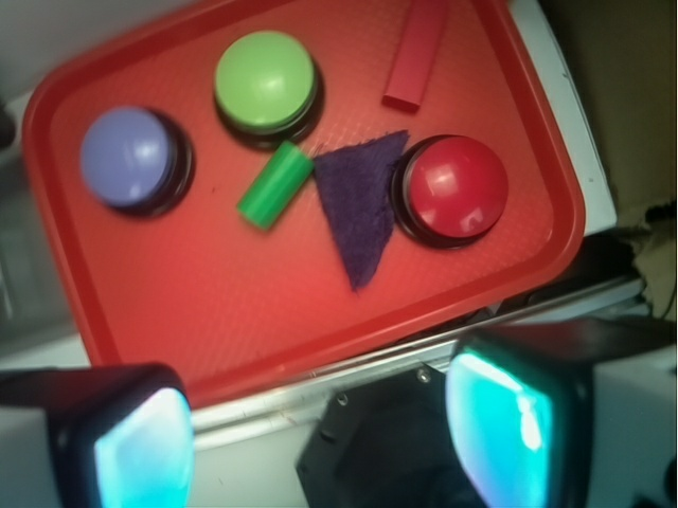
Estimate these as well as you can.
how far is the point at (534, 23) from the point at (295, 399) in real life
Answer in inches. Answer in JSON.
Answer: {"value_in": 15.0}
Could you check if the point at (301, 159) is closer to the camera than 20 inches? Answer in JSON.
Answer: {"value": true}
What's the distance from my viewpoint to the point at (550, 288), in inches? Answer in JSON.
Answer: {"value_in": 10.7}
